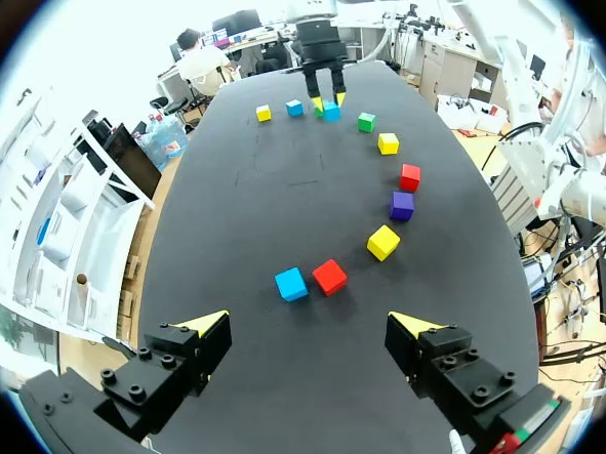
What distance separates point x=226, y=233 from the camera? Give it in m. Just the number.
0.339
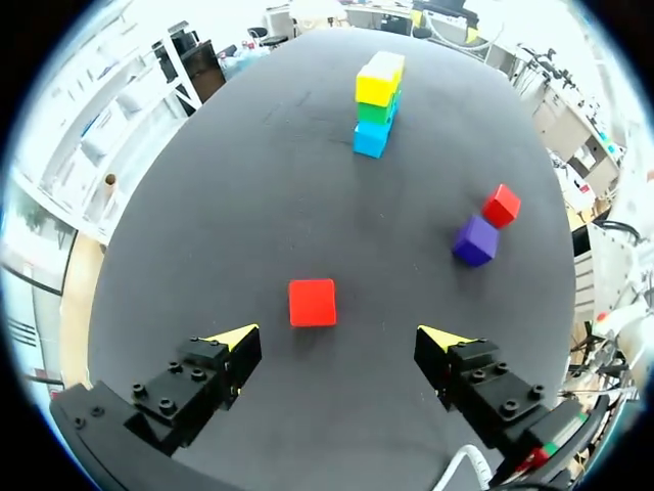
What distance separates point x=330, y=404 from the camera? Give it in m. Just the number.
0.139
